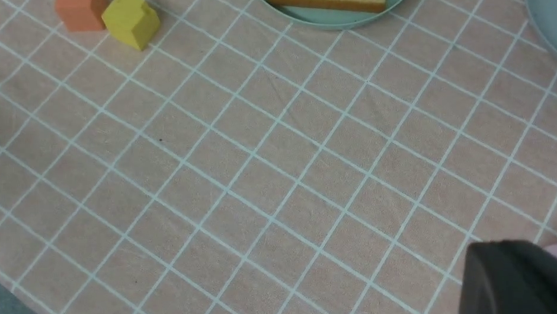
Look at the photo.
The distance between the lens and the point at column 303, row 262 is 17.5 in.
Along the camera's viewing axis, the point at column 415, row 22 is 20.7 in out.
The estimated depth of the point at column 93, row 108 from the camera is 19.9 in.
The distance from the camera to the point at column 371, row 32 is 20.6 in.
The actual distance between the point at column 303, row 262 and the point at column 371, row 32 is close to 9.2 in.
